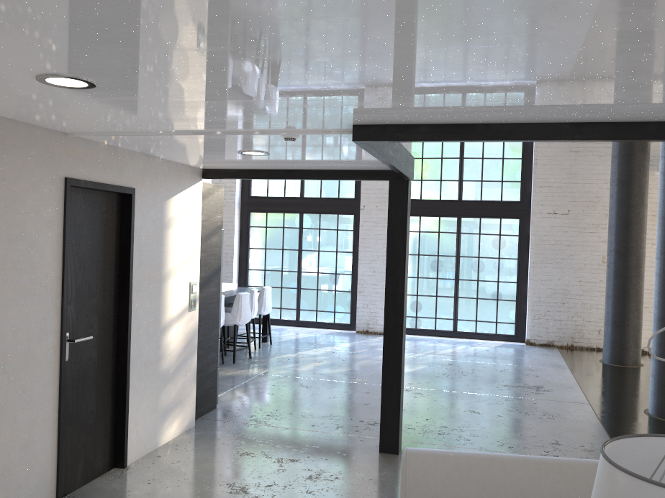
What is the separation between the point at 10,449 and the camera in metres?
3.51

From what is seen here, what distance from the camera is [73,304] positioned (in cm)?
409

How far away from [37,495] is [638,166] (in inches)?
343

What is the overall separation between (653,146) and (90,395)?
968 cm

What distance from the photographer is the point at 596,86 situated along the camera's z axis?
231 cm

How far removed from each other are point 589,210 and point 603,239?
54 cm

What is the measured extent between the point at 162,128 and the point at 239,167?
6.00 ft

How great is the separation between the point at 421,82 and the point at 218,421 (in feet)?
14.3

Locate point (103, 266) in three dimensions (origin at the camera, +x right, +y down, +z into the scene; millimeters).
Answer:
(-1565, 118, 4383)

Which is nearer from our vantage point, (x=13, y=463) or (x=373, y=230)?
(x=13, y=463)

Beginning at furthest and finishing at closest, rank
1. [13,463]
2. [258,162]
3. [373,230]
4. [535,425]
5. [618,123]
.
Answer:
[373,230], [535,425], [258,162], [13,463], [618,123]

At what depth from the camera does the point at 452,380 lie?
7.93 m

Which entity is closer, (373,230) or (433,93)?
(433,93)

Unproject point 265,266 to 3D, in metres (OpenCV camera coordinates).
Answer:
(-1.31, 0.34, 12.58)

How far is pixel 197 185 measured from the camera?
556cm

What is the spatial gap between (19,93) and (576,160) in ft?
32.0

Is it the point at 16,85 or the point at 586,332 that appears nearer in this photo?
the point at 16,85

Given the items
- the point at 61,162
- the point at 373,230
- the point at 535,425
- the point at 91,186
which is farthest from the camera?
the point at 373,230

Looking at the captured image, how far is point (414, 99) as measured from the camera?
2625mm

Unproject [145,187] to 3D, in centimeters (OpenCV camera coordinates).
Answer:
(-139, -45, 475)

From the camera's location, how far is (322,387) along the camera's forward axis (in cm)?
731

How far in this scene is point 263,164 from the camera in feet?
16.9

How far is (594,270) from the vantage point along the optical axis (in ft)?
35.2
